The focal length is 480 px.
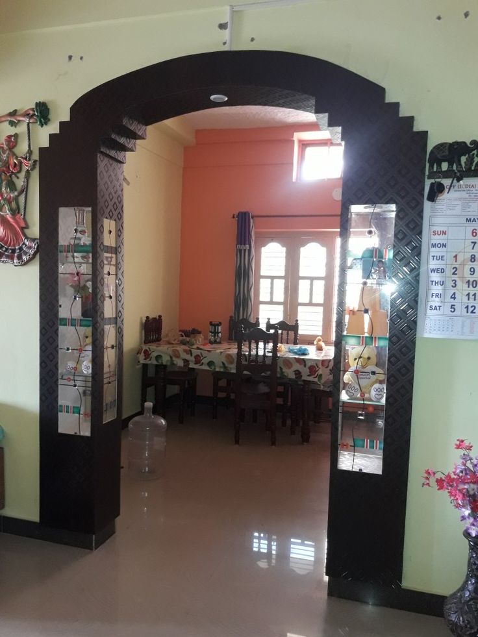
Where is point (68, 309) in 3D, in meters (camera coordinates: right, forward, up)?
(-0.89, 2.47, 0.05)

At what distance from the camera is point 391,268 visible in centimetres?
206

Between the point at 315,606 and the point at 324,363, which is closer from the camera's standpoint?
the point at 315,606

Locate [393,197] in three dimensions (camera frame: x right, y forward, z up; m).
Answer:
(0.66, 2.03, 0.51)

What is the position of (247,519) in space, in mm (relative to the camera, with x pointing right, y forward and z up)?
(54, 2926, -1233)

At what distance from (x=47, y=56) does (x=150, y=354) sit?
282cm

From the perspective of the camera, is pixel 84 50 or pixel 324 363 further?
pixel 324 363

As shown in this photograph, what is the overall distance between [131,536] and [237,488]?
2.94 ft

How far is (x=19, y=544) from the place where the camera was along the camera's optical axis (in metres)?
2.56

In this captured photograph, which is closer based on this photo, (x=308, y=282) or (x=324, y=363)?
(x=324, y=363)

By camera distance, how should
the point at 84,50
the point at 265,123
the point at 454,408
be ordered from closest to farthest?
the point at 454,408
the point at 84,50
the point at 265,123

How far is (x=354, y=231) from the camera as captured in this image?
83.7 inches

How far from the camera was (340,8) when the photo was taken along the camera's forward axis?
2.06 meters

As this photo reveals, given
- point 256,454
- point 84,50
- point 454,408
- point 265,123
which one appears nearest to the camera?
point 454,408

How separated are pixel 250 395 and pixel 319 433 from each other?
879 millimetres

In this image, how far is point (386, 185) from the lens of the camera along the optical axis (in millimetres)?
2039

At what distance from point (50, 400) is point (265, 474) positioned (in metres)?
1.78

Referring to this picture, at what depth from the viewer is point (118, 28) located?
2342mm

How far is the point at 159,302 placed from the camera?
530cm

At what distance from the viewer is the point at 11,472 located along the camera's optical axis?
2.66 metres

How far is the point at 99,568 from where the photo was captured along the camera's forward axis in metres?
2.36

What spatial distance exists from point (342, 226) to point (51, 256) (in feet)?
4.88

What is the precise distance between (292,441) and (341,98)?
3.14 meters
